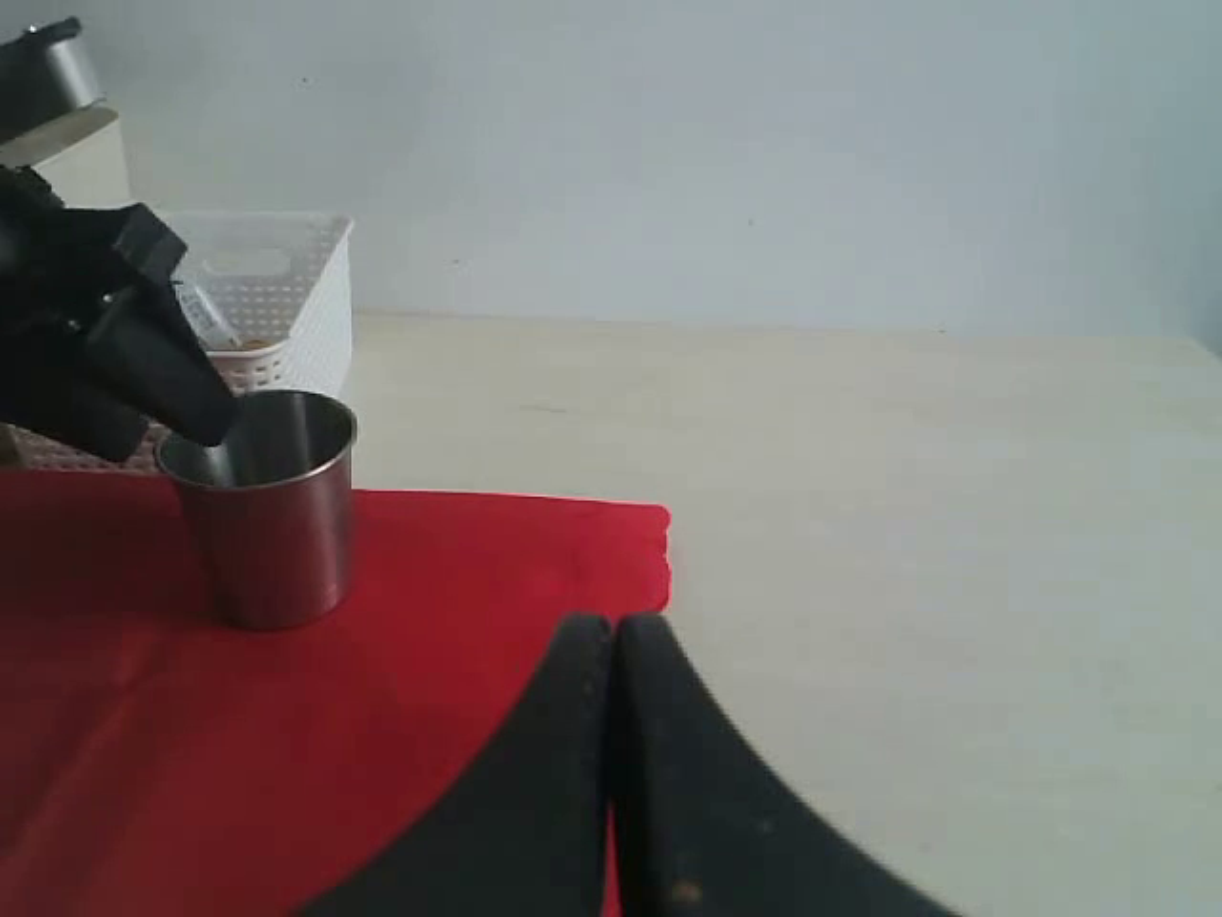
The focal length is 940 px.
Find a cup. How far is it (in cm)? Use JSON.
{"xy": [264, 497], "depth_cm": 35.8}
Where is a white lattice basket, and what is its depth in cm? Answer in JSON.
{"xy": [273, 268], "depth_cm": 62.9}
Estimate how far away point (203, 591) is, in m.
0.408
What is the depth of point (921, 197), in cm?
63.5
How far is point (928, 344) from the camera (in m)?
0.675
